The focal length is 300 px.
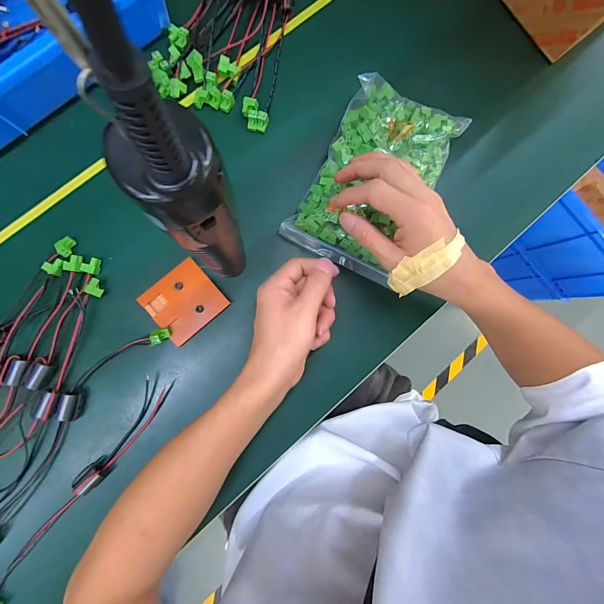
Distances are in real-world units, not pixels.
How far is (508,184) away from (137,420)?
550 millimetres

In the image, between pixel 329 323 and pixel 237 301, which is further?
pixel 237 301

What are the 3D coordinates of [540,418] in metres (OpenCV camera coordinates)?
(0.246, 0.120, 0.310)

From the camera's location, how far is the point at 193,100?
14.17 inches

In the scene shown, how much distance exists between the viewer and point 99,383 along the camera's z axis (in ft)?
1.10

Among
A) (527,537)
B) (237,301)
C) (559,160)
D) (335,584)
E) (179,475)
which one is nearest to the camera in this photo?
(527,537)

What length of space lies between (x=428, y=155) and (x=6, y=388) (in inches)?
21.19

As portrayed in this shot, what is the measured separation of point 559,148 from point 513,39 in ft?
0.54

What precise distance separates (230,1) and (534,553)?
60.8 centimetres

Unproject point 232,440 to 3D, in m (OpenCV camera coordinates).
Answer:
(-0.064, 0.127, 0.276)

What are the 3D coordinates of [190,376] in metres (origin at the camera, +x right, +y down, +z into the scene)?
(-0.128, 0.085, 0.345)

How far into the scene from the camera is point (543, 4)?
381 millimetres

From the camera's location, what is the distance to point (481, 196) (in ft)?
1.32

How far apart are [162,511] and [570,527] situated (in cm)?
29.8

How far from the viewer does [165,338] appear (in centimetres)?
34.0

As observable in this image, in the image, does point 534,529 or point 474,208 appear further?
point 474,208

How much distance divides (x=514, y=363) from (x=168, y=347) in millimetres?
382

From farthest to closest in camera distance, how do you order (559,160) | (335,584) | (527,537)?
(559,160)
(335,584)
(527,537)

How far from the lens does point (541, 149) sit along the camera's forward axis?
1.353 feet

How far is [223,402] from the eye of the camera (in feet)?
0.90

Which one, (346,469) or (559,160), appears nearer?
(346,469)

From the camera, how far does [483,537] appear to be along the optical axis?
210 millimetres

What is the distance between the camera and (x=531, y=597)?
0.563 ft
